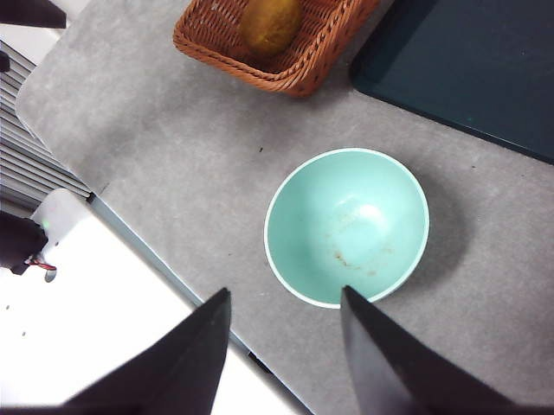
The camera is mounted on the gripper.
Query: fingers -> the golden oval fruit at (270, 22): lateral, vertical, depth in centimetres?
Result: left 1, up 10, forward 32
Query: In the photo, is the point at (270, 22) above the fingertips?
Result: yes
